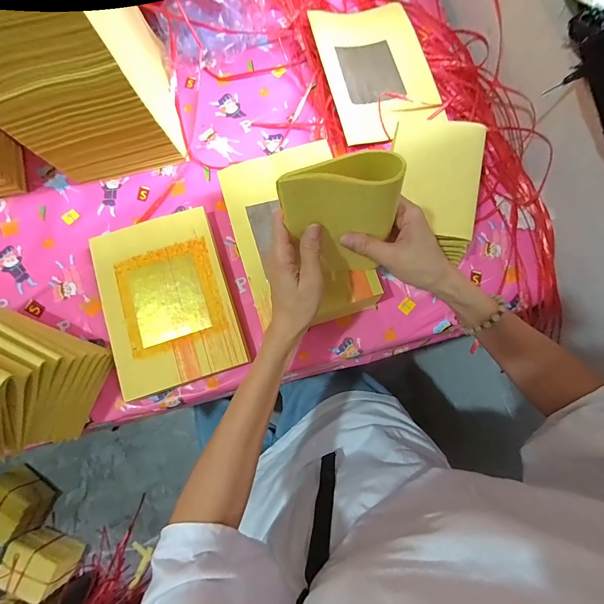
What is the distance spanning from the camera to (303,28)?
522mm

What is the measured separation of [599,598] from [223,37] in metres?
0.746

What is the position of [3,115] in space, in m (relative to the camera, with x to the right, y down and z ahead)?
(-0.321, -0.200, 0.372)

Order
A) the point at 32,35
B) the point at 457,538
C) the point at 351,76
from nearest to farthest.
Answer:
1. the point at 457,538
2. the point at 32,35
3. the point at 351,76

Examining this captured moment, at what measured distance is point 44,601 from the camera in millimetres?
930

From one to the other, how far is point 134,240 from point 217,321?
0.162m

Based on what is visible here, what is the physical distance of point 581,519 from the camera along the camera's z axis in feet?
0.758

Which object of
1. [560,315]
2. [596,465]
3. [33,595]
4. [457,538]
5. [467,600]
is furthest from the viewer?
[33,595]

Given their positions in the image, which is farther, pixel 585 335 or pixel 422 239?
pixel 585 335

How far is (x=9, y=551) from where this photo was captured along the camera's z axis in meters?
0.957

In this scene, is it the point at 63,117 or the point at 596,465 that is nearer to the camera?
the point at 596,465

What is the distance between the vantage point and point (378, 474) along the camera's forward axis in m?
0.437

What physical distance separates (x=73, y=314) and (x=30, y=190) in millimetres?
208

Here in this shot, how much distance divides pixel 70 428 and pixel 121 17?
544mm

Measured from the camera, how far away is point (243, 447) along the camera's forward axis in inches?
12.13

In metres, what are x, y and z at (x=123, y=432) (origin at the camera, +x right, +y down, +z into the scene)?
(-0.612, 0.453, 1.122)

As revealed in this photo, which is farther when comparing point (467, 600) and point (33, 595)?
point (33, 595)

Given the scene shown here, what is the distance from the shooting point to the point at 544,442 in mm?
333

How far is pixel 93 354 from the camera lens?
40.7 cm

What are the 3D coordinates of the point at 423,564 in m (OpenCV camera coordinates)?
(0.087, 0.188, 0.222)

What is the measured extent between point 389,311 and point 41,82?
471mm

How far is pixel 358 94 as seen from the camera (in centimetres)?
50.1

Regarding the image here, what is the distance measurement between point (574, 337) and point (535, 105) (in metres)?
0.321
